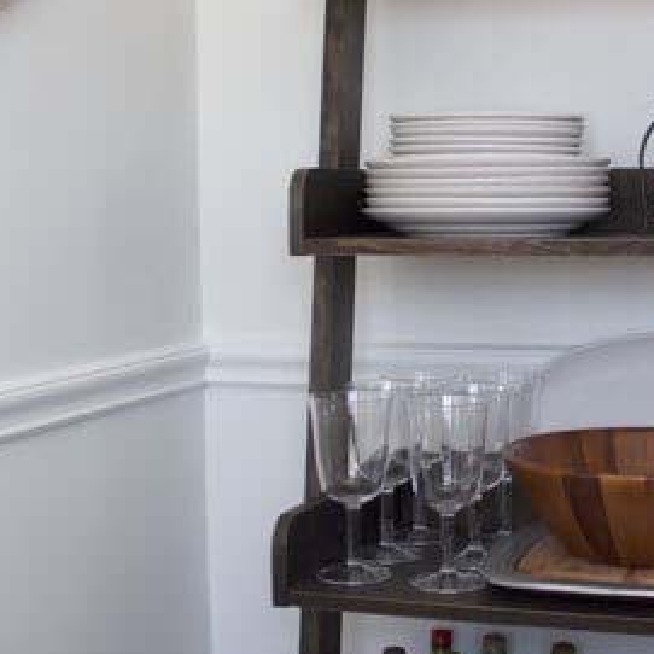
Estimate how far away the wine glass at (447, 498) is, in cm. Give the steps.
Opposite edges: (448, 388), (448, 594)
Physical span ≈ 24.3 cm
Apparent span = 594 - 388 = 206 px
Focal length ≈ 1640 px
Distance from the camera = focal length × physical span / apparent span = 1640 × 24.3 / 206 = 193.5 cm
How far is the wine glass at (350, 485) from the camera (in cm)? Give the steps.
Opposite edges: (350, 386), (350, 588)
Physical span ≈ 24.6 cm
Apparent span = 588 - 386 = 202 px
Distance from the camera = focal length × physical span / apparent span = 1640 × 24.6 / 202 = 199.7 cm
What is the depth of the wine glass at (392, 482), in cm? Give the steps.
Opposite edges: (388, 378), (396, 564)
Physical span ≈ 23.2 cm
Apparent span = √((396 - 388)² + (564 - 378)²) = 186 px
Distance from the camera = focal length × physical span / apparent span = 1640 × 23.2 / 186 = 204.6 cm
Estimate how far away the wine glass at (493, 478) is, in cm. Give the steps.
Opposite edges: (484, 371), (480, 563)
Physical span ≈ 23.4 cm
Apparent span = √((484 - 480)² + (563 - 371)²) = 192 px
Distance from the camera = focal length × physical span / apparent span = 1640 × 23.4 / 192 = 199.9 cm
